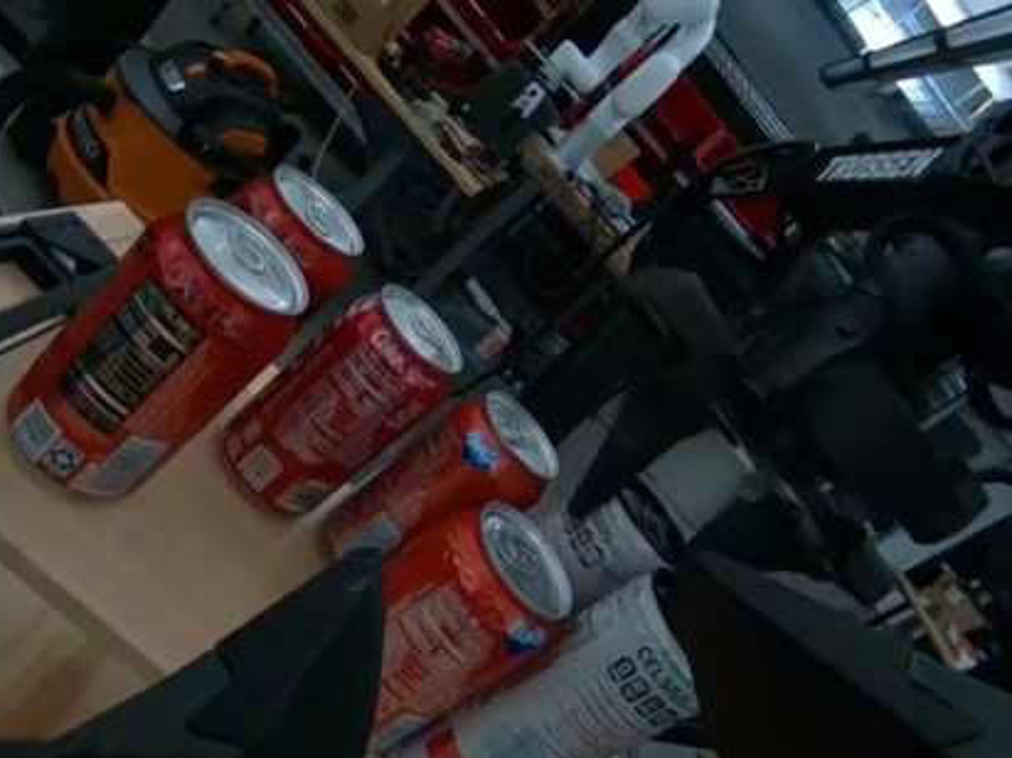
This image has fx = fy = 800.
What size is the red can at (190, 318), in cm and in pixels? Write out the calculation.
Physical size ≈ 12.6 cm
Edge pixels: (55, 475), (267, 229)
Apparent size = √((267 − 55)² + (475 − 229)²) = 325 px
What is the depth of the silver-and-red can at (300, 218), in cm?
35.3
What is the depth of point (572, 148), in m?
2.46
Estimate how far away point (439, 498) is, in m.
0.39
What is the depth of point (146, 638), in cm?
31.3
